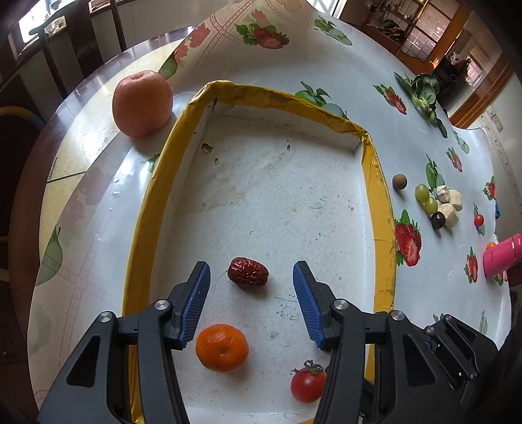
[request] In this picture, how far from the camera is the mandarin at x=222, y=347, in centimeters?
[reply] ~10.3 cm
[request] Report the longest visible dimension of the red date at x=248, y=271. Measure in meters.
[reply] ~0.029 m
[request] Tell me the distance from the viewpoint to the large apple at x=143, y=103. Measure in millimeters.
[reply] ~148 mm
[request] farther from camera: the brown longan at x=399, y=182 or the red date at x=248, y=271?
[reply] the brown longan
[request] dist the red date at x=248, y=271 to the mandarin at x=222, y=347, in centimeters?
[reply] ~5.6 cm
